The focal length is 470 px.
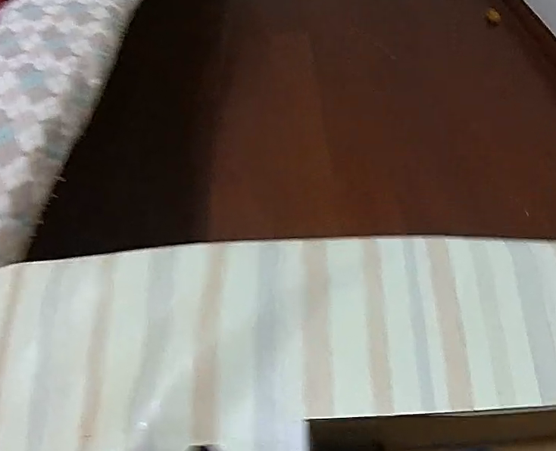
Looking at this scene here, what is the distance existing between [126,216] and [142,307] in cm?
67.8

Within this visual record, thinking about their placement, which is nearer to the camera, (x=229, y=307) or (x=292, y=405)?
(x=292, y=405)

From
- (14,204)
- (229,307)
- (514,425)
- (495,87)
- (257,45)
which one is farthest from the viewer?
(257,45)

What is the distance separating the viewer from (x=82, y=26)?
0.557 m

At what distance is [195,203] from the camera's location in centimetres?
93.1

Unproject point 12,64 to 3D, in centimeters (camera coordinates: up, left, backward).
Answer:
(21.0, 32.0, -47.4)

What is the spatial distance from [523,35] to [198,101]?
1.059m

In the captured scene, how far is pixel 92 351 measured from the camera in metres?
0.275

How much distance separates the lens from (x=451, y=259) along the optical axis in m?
0.293

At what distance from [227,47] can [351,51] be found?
0.349 m

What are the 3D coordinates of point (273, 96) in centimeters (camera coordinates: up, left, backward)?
(32.1, 1.6, -112.4)

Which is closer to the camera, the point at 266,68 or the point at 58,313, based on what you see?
the point at 58,313

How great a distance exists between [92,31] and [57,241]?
19.59 inches

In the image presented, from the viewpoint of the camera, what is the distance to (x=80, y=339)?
0.281 metres

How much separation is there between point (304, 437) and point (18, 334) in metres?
0.230

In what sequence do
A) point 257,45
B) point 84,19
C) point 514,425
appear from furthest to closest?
1. point 257,45
2. point 84,19
3. point 514,425

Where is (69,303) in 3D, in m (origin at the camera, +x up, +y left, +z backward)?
(-0.047, 0.146, -0.298)

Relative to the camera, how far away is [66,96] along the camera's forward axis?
1.560 ft

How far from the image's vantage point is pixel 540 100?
43.35 inches

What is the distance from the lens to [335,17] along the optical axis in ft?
4.489

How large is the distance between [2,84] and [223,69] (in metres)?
0.821

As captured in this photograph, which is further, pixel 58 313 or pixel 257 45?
pixel 257 45

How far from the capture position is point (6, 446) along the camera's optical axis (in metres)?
0.240
